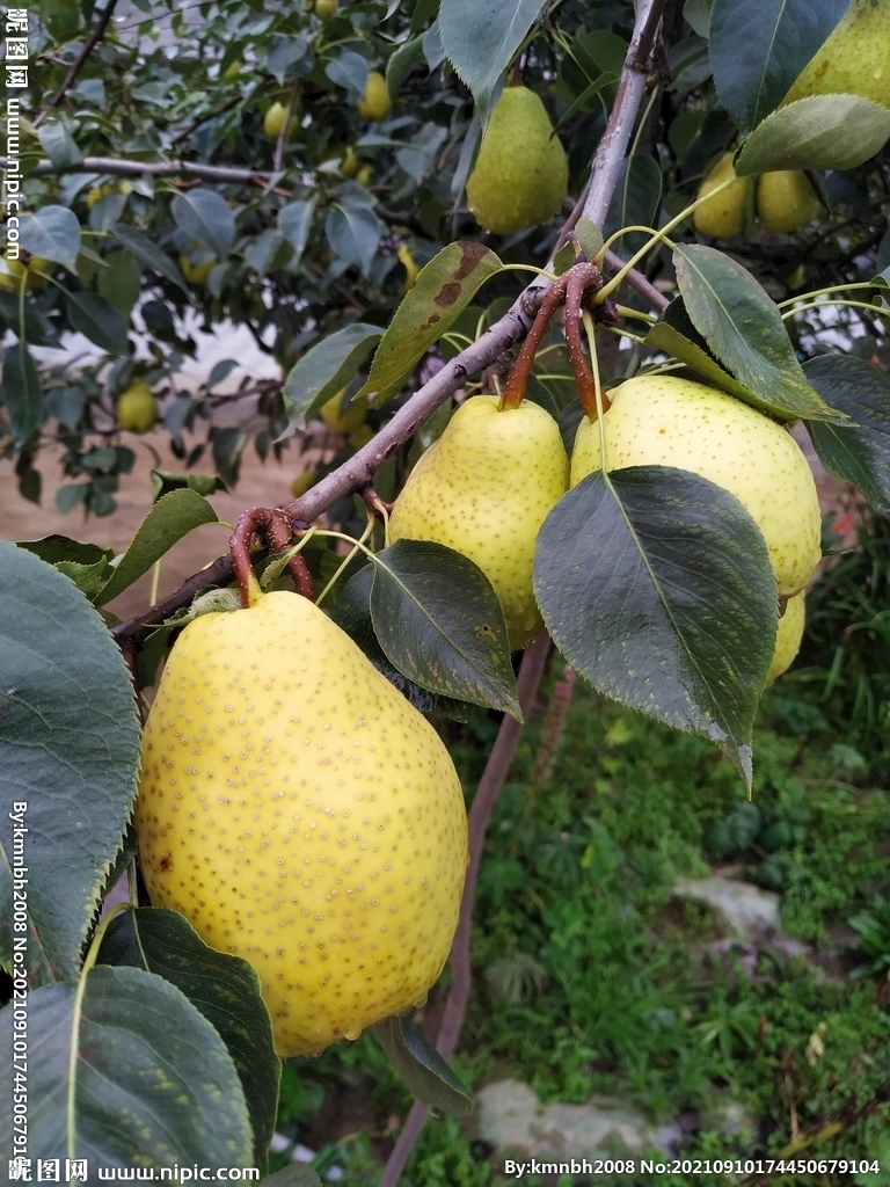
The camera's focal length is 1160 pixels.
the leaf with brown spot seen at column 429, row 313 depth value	0.346 m.
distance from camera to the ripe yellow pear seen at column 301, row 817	0.295 m.
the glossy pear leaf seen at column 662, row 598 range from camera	0.314 m.
